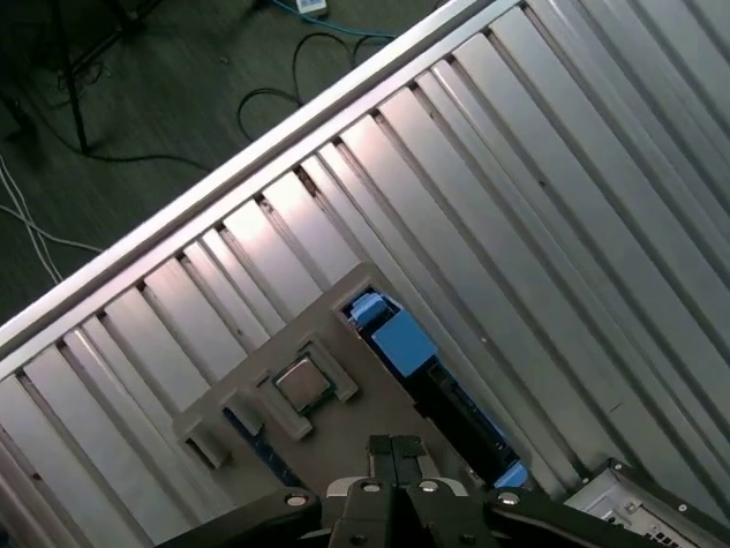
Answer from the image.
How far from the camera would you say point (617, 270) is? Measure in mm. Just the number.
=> 386
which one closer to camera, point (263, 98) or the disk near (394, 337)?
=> disk near (394, 337)
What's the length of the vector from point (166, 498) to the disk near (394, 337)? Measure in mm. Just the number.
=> 275
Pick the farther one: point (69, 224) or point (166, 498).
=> point (69, 224)
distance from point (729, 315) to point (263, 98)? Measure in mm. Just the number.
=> 1141
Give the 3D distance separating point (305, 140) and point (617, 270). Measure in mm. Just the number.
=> 285
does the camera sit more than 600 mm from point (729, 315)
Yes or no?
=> no
